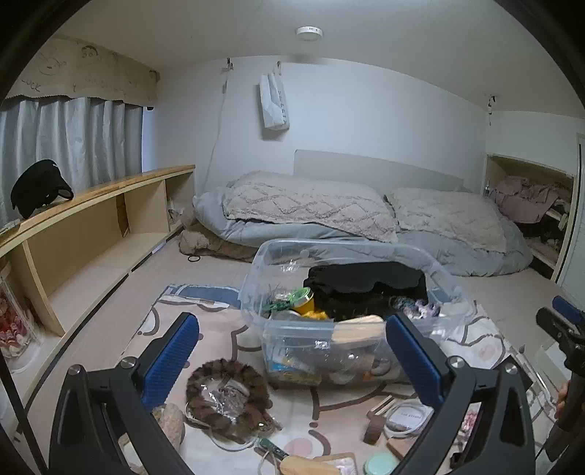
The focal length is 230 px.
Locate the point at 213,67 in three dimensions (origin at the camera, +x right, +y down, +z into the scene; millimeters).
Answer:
(-426, -1023, 886)

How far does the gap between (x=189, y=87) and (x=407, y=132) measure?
1.285m

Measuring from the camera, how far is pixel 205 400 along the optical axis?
29.0cm

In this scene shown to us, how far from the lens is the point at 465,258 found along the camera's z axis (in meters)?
0.790

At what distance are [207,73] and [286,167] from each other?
2.428 feet

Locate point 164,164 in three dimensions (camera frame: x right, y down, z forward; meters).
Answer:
(-0.743, -0.511, 1.112)

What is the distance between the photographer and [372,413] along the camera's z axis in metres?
0.294

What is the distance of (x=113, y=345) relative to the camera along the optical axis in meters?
0.355

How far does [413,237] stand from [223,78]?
4.091 ft

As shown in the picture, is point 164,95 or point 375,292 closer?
point 375,292

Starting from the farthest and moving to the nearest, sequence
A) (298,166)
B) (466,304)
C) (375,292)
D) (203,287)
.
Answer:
(298,166), (203,287), (375,292), (466,304)

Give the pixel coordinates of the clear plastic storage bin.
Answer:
(293, 336)

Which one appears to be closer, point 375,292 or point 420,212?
point 375,292

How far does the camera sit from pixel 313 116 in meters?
1.042

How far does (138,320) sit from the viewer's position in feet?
1.467

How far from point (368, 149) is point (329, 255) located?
91.6cm

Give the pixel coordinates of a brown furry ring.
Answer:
(227,398)

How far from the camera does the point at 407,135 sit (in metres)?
1.066

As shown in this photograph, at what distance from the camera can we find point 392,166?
44.90 inches
